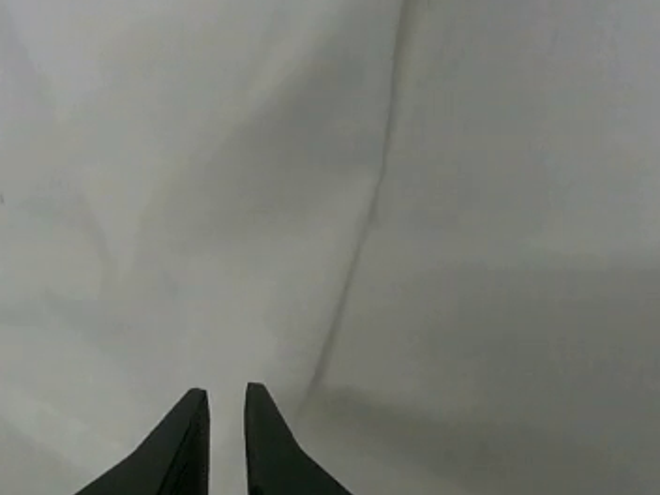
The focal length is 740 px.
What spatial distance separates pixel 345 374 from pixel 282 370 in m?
0.018

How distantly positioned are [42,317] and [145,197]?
0.200 ft

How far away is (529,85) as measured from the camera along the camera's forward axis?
156 mm

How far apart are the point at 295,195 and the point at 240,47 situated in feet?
0.129

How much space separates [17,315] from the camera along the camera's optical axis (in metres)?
0.237

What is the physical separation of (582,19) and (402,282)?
6.4cm

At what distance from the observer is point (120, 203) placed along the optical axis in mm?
210

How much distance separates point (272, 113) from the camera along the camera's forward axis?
0.183 m

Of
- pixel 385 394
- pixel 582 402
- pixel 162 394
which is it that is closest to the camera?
pixel 582 402

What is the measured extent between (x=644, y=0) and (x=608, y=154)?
2.8 centimetres

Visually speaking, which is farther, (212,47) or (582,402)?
(212,47)

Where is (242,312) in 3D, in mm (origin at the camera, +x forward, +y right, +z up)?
(194, -23, -17)

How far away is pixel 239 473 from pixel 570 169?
0.117 m

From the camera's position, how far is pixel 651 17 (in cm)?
14.5

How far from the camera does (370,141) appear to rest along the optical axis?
173 millimetres

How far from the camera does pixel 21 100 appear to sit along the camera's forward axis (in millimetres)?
224

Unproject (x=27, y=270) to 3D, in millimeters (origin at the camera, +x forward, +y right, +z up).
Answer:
(232, -99, -7)

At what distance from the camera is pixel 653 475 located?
15.2cm

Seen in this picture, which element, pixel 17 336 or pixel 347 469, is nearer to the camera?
pixel 347 469

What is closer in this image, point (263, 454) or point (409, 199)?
point (263, 454)

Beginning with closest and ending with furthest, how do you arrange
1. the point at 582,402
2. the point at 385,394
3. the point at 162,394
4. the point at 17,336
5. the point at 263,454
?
the point at 263,454 → the point at 582,402 → the point at 385,394 → the point at 162,394 → the point at 17,336

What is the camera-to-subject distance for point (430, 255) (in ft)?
0.554

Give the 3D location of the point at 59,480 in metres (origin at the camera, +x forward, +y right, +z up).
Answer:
(0.237, -0.092, -0.079)
